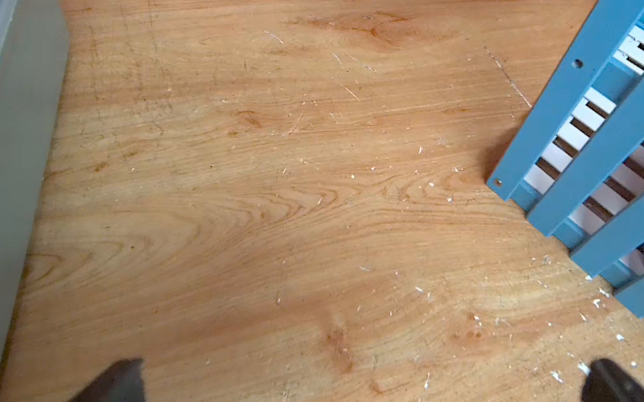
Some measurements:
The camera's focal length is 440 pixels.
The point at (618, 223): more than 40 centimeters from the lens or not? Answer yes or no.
no
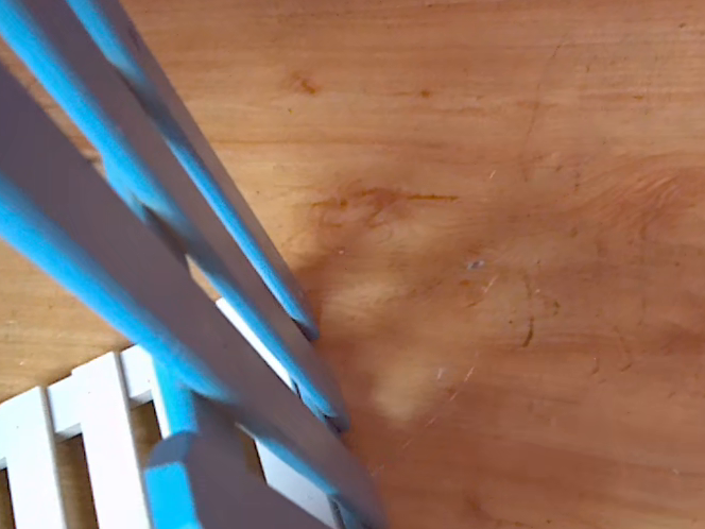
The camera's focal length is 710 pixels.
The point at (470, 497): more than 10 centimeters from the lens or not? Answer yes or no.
yes
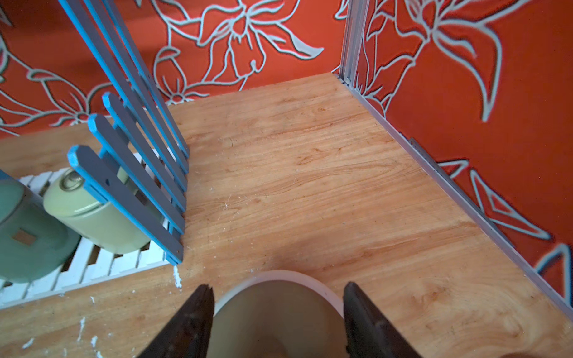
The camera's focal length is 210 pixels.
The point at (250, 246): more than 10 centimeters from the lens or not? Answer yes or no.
yes
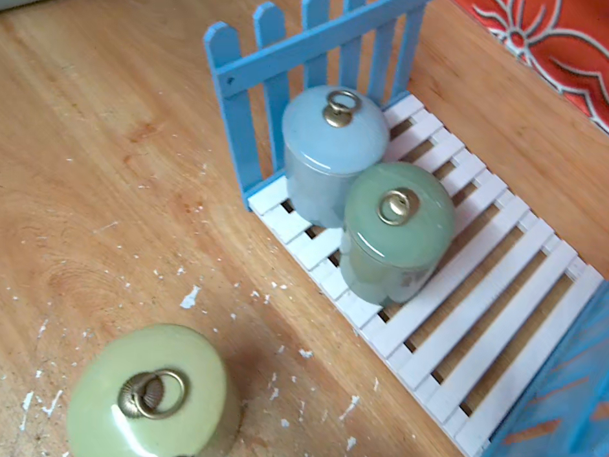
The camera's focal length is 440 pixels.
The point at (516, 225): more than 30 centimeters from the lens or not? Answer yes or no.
yes
